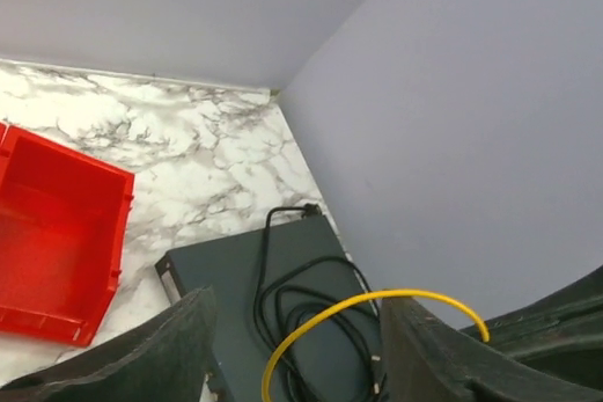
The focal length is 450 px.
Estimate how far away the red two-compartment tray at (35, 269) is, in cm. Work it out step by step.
Actual size ≈ 18.2 cm
Opposite edges: (12, 332), (42, 138)
Size in the image = √((42 - 12)² + (332 - 138)²) = 196 px
Depth = focal length × actual size / size in the image = 450 × 18.2 / 196 = 41.8 cm
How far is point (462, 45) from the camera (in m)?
0.662
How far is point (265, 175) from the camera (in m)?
0.746
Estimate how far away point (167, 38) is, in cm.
62.5
